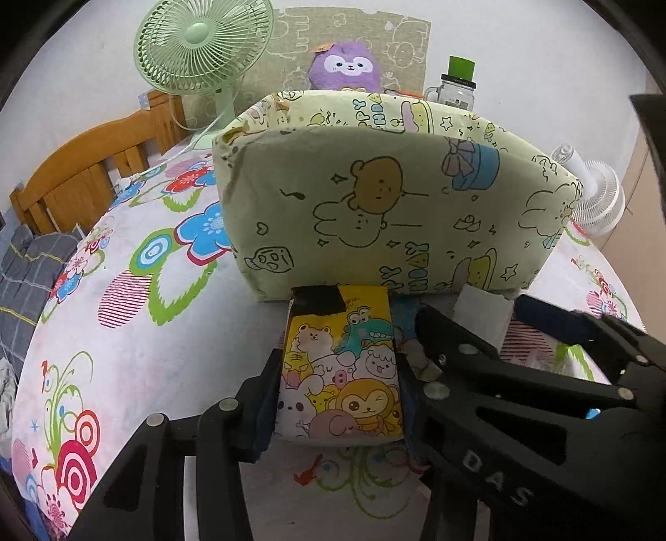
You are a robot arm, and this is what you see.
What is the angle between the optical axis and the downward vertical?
44 deg
